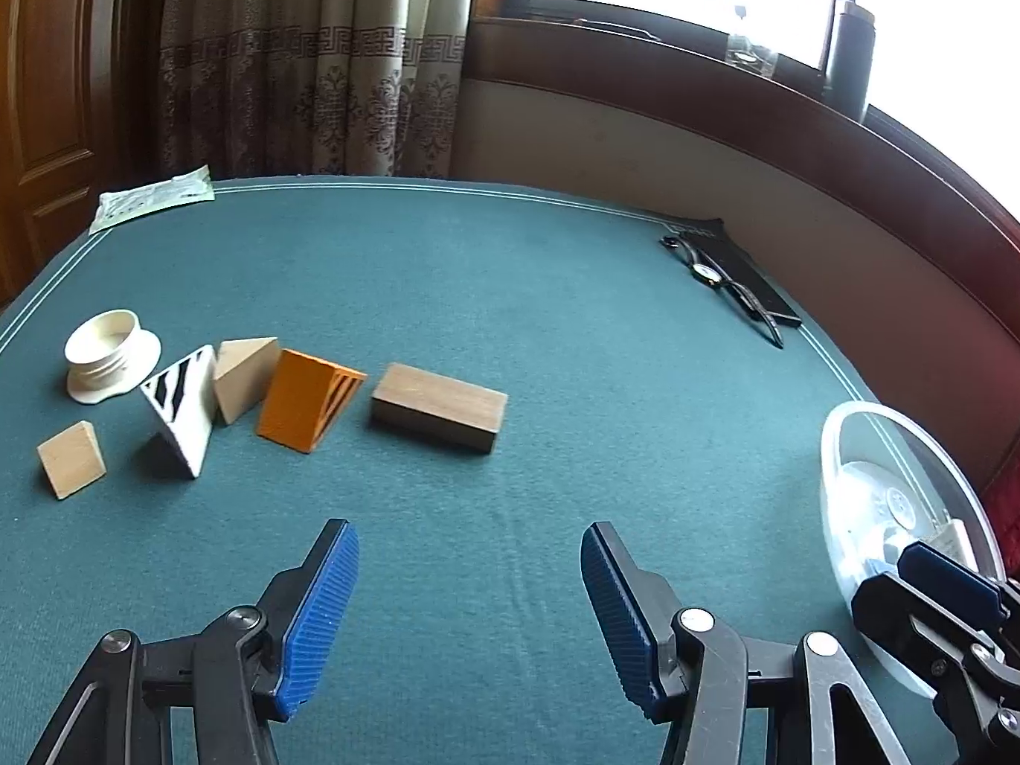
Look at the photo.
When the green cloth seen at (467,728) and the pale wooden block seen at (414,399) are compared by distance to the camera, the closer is the green cloth.
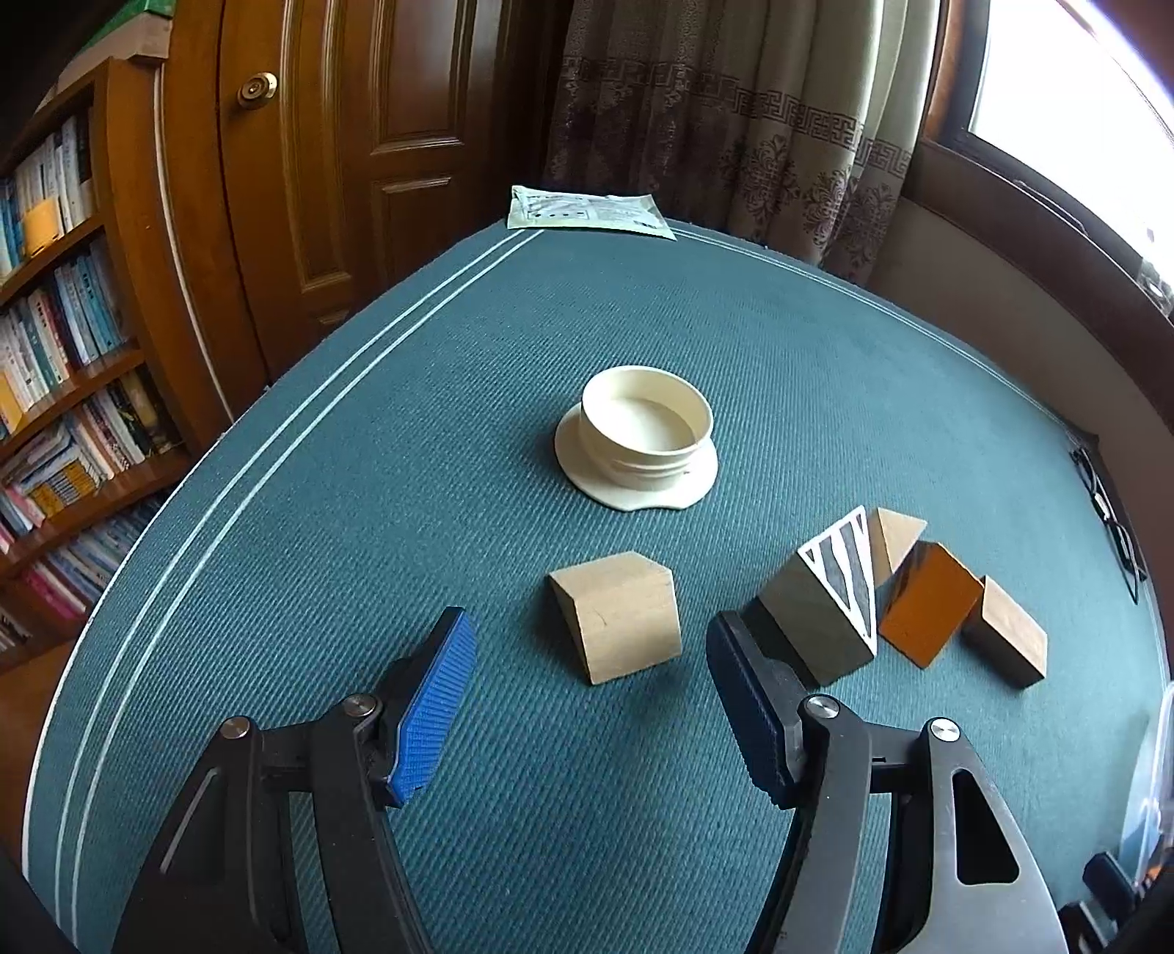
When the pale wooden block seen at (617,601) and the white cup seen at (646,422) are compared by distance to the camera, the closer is the pale wooden block.
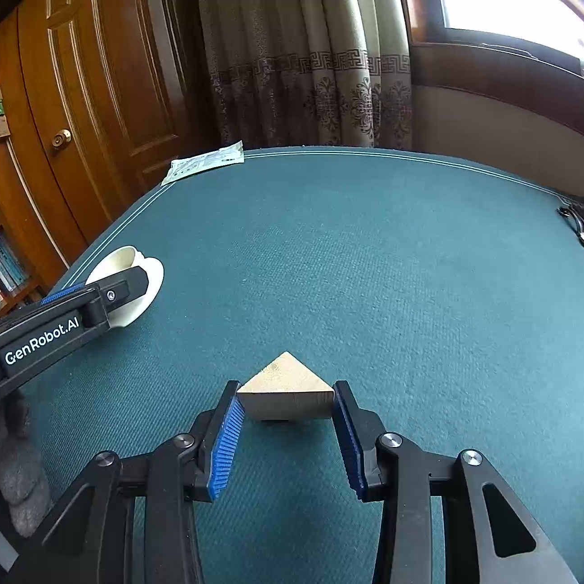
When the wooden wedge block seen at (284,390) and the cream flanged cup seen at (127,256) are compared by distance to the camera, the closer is the wooden wedge block.
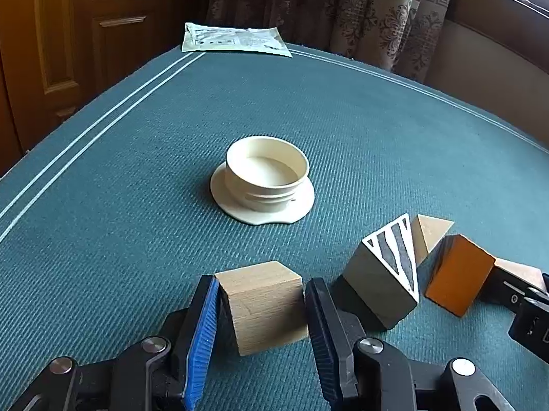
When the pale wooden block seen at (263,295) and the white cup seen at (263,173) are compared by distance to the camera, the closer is the pale wooden block.
